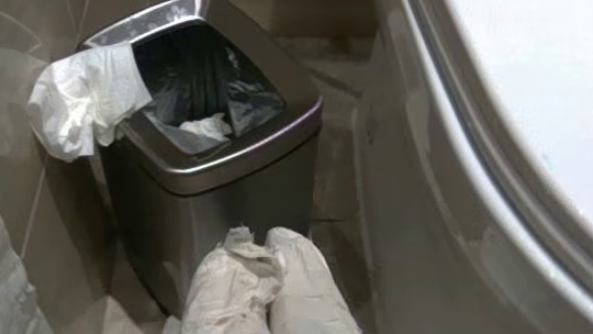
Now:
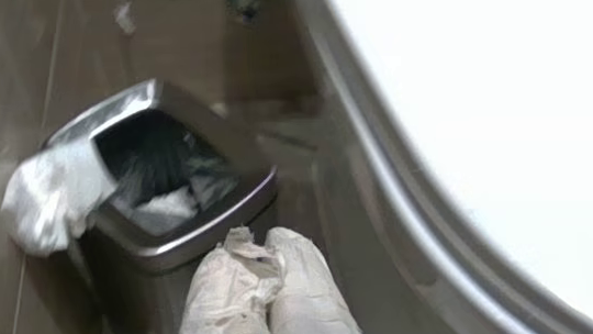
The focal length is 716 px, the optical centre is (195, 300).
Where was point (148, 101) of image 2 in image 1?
[195, 14]
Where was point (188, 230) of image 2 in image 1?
[220, 154]
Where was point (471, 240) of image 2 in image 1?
[537, 189]
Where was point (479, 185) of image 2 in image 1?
[553, 130]
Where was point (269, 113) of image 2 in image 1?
[315, 52]
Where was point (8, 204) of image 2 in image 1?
[34, 102]
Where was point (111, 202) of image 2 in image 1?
[144, 114]
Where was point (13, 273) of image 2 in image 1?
[33, 173]
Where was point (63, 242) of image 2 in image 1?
[88, 149]
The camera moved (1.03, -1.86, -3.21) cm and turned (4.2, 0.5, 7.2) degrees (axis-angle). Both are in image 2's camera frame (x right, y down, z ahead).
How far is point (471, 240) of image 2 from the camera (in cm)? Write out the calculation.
Same point in image 1: (537, 189)
Lens distortion: small
With the camera's turn undone = (537, 189) rotated by (-4.2, -0.5, -7.2) degrees = (513, 202)
Parallax in x = 513 − 471 = 42 px
Pixels from centre = 513 − 195 = 318 px
Depth = (focal length × move right − pixels from centre × move ahead) / parallax = (716 × 1.03 − 318 × (-3.21)) / 42 = (737.48 − (-1020.78)) / 42 = 1758.26 / 42 = 41.9 cm
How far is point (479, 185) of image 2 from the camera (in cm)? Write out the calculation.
Same point in image 1: (553, 130)
Lens distortion: small
With the camera's turn undone = (553, 130) rotated by (-4.2, -0.5, -7.2) degrees = (519, 143)
Parallax in y = 143 − 185 = -42 px
Pixels from centre = 143 − 300 = -157 px
Depth = (focal length × move down − pixels from centre × move ahead) / parallax = (716 × (-1.86) − (-157) × (-3.21)) / (-42) = (-1331.76 − 503.97) / (-42) = -1835.73 / (-42) = 43.7 cm
